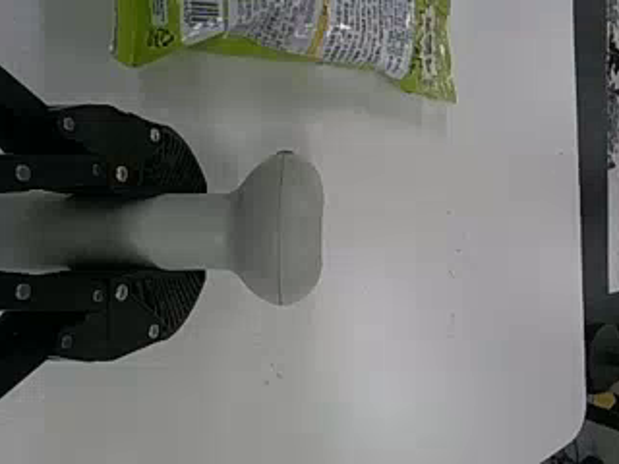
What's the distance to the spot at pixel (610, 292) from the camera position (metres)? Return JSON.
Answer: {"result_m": 1.978}
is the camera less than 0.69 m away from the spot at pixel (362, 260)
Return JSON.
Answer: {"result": true}
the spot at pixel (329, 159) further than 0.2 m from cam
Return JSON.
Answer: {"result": true}
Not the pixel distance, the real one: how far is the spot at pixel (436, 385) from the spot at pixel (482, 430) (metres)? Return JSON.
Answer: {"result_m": 0.081}
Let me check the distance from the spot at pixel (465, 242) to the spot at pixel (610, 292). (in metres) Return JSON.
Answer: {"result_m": 2.134}
